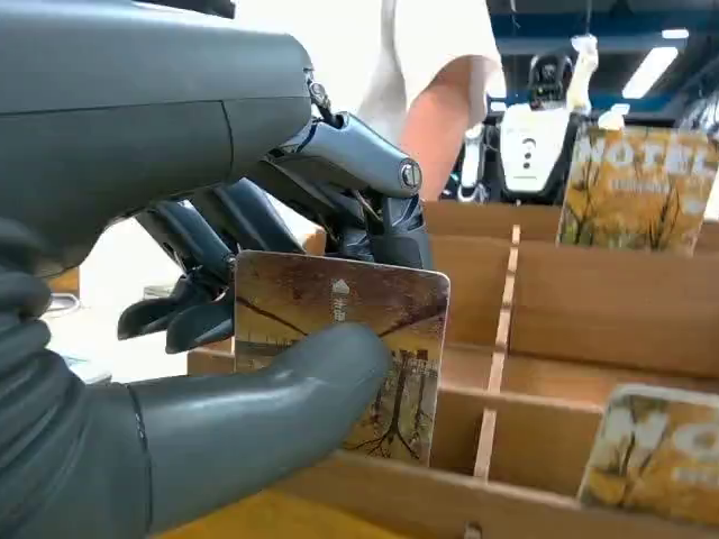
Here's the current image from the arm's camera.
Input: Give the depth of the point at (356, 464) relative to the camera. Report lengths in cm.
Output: The point at (356, 464) sits about 11.3 cm away.
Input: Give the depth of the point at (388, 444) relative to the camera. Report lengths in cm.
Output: The point at (388, 444) sits about 11.5 cm away.
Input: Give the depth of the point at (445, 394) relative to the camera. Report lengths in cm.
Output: The point at (445, 394) sits about 12.8 cm away.
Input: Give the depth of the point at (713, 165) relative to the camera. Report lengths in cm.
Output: The point at (713, 165) sits about 16.1 cm away.
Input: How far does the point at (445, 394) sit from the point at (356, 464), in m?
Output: Close to 0.031 m.
